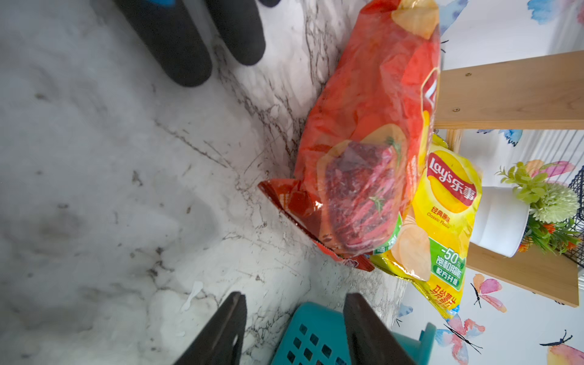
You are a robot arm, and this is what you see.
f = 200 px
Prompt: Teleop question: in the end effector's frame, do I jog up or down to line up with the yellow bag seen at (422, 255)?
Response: down

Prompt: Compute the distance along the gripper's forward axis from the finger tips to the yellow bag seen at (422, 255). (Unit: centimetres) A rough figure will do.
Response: 10

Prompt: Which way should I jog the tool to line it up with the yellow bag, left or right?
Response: right

